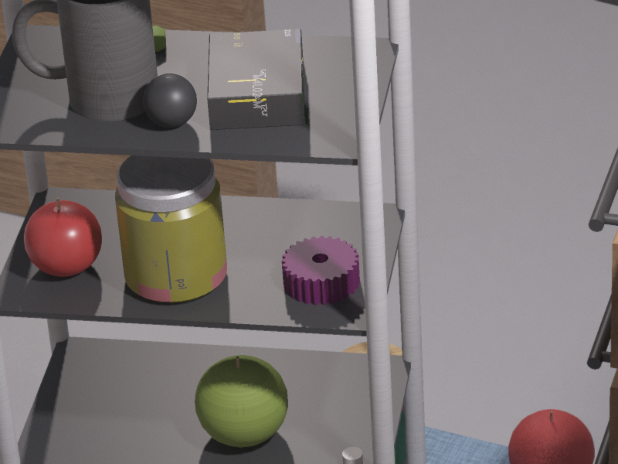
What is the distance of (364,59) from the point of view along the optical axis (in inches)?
70.05

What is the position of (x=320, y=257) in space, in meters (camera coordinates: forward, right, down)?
(1.976, 0.009, 0.020)

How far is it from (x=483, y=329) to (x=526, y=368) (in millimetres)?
114

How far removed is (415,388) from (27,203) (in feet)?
6.854

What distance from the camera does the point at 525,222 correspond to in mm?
4104

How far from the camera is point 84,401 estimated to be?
2.125m

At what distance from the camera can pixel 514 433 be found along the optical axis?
7.306ft

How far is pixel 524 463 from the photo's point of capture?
7.249ft

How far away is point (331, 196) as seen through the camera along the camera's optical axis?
419.3 cm

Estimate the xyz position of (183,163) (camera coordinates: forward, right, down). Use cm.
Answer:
(194.5, -9.5, -5.2)

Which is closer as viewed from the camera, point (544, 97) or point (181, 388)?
point (181, 388)

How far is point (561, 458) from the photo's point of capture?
7.212ft

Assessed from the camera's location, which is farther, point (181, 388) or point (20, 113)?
point (181, 388)

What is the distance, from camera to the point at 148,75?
189.5 cm

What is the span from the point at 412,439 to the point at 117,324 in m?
1.789

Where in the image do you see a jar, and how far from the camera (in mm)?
(171, 227), 1922 mm

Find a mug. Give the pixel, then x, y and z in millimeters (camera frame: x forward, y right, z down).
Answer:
(97, 53), at (1865, -154, -130)

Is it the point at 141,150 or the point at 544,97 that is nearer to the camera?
the point at 141,150

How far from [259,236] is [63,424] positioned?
23.3cm
